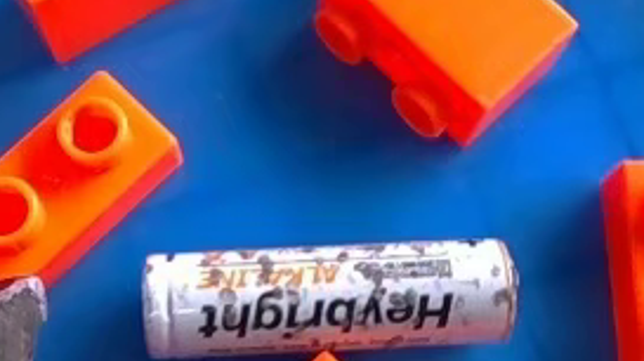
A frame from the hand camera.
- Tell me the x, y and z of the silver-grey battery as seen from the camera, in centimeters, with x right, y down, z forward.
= (0.5, 0.6, 12.0)
